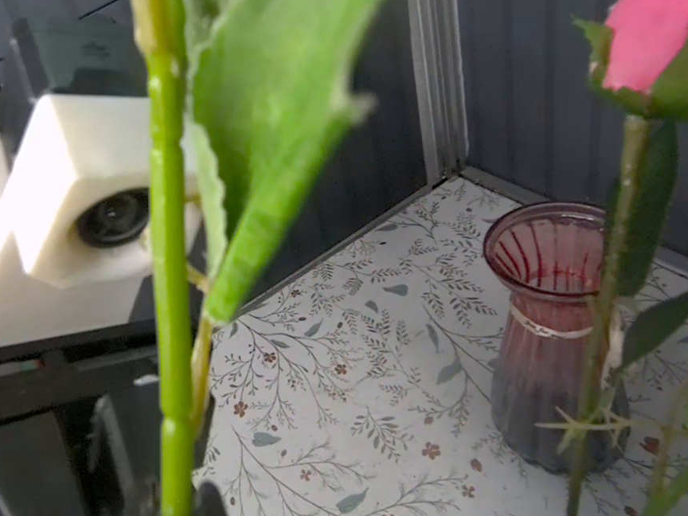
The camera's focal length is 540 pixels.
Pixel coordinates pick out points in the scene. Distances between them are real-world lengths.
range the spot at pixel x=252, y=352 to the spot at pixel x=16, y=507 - 61.4 cm
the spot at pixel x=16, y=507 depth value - 10.0 cm
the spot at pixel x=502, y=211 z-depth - 82.4 cm
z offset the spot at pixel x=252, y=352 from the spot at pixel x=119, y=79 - 61.7 cm
